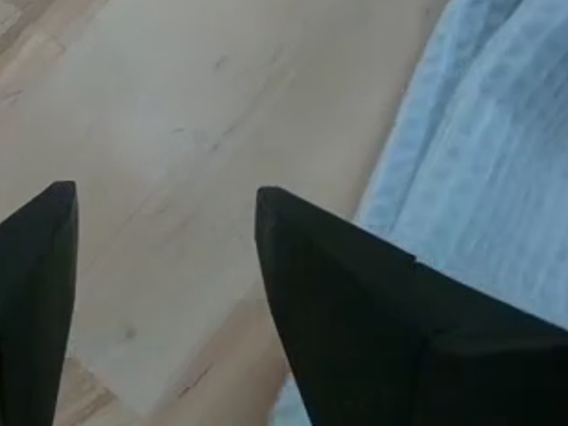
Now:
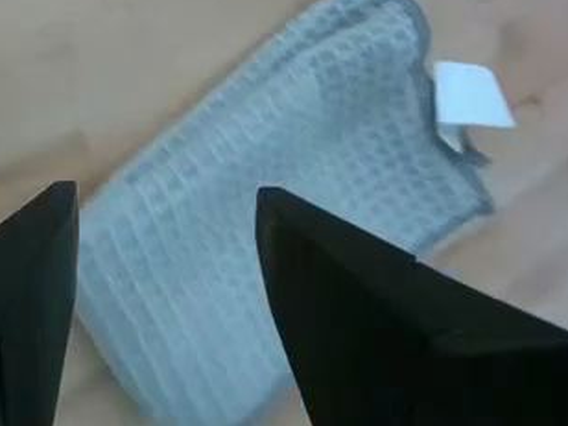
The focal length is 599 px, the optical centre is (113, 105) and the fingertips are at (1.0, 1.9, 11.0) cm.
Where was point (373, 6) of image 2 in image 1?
out of view
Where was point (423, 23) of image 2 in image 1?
out of view
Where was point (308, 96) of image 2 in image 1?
[500, 127]
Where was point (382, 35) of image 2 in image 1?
[564, 12]
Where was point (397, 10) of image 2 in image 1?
out of view
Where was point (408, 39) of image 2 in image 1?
out of view
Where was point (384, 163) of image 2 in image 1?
out of view
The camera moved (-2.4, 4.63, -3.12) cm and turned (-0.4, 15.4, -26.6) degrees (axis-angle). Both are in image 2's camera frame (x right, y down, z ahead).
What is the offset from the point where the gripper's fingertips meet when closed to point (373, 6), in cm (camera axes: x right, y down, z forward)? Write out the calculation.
Same point in image 1: out of view, so can't triangulate
Depth ≈ 23.9 cm
Right of the camera = (x − centre x) × depth / focal length = (373 − 113) × 23.9 / 599 = 10.4 cm
Down from the camera = (y − centre y) × depth / focal length = (6 − 105) × 23.9 / 599 = -4.0 cm
Offset = (right, down, depth) − fingertips = (10.4, -4.0, 23.9) − (1.0, 1.9, 11.0) = (9.4, -5.9, 12.9) cm
Between the fingers? no
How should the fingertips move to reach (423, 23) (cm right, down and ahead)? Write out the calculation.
Same point in image 1: out of view, so can't triangulate
Depth ≈ 23.7 cm
Right of the camera = (x − centre x) × depth / focal length = (423 − 113) × 23.7 / 599 = 12.3 cm
Down from the camera = (y − centre y) × depth / focal length = (23 − 105) × 23.7 / 599 = -3.2 cm
Offset = (right, down, depth) − fingertips = (12.3, -3.2, 23.7) − (1.0, 1.9, 11.0) = (11.3, -5.1, 12.7) cm
Between the fingers? no
